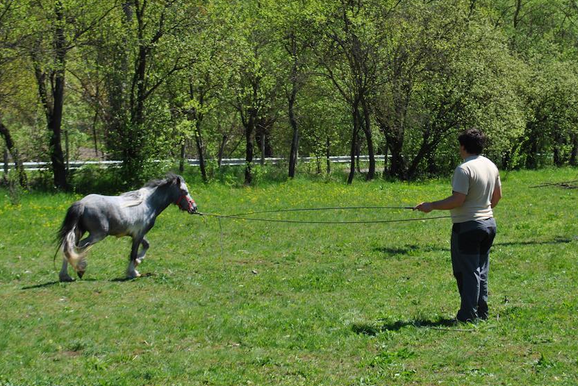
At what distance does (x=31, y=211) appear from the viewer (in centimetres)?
2102

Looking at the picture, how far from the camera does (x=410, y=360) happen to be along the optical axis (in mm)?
8133

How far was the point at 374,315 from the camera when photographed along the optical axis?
1036cm

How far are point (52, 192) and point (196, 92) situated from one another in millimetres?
7932

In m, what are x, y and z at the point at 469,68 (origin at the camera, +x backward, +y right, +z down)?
(-34.38, 8.77, -6.05)

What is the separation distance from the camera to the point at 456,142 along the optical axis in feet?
121

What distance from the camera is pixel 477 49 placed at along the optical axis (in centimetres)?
3580

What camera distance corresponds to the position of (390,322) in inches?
388

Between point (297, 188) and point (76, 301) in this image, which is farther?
point (297, 188)

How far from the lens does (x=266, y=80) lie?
110ft

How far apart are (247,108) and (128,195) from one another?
21.1 meters

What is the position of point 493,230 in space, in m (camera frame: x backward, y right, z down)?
(-9.39, 2.70, 0.49)

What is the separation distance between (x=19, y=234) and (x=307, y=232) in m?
7.40

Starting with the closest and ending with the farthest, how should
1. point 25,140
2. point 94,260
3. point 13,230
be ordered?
point 94,260 < point 13,230 < point 25,140

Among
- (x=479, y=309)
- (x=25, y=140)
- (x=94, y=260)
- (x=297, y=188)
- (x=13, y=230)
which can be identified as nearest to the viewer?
(x=479, y=309)

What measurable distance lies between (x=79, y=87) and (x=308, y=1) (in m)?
11.3

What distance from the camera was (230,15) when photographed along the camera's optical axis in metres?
30.7

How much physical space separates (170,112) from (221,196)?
4.81 m

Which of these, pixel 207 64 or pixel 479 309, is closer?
pixel 479 309

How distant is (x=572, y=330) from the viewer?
29.6 ft

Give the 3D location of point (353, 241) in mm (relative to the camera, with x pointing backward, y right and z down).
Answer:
(-17304, 1573, 1200)

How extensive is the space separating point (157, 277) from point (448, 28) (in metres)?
25.7
